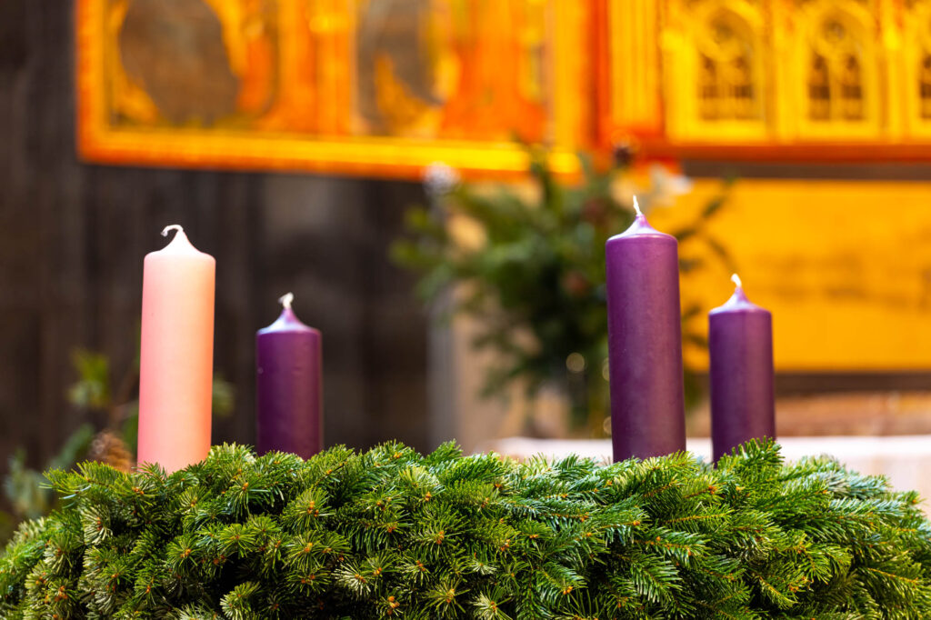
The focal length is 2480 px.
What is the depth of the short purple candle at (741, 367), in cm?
253.9
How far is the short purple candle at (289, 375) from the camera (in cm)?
256.7
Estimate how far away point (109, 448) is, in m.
3.30
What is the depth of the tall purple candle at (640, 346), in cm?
241.5
